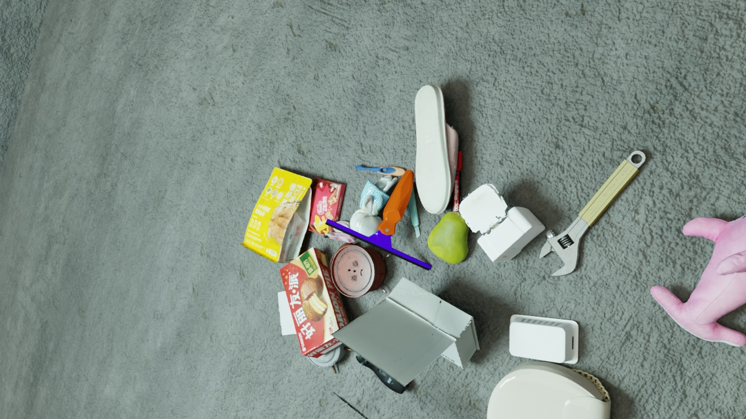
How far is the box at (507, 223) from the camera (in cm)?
103.5
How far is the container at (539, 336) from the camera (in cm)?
101.3
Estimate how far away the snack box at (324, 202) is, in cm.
132.7
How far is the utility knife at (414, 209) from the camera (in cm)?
119.6
